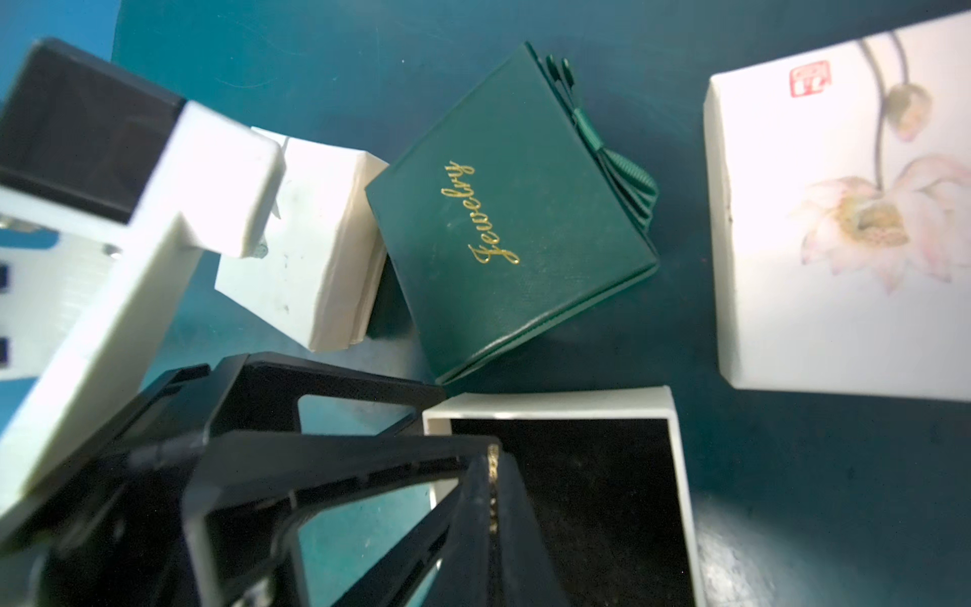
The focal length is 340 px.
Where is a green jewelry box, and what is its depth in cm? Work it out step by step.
Position in the image: (510, 207)
Endpoints: (393, 264), (606, 149)
Size in the image = √((606 - 393)² + (264 - 149)²) = 242 px
Real size ≈ 8.6 cm
Distance = focal length · real size / size in the image = 340 · 8.6 / 242 = 12.1 cm
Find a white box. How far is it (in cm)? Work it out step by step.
Position in the image: (841, 201)
Endpoints: (837, 45), (837, 392)
Size in the image = 392 - 45 = 347 px
Real size ≈ 8.5 cm
Distance = focal length · real size / size in the image = 340 · 8.5 / 347 = 8.3 cm
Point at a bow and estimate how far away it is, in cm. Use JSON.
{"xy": [632, 182], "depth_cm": 10.4}
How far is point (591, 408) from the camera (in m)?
0.108
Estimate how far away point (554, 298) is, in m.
0.108
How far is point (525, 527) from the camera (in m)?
0.069
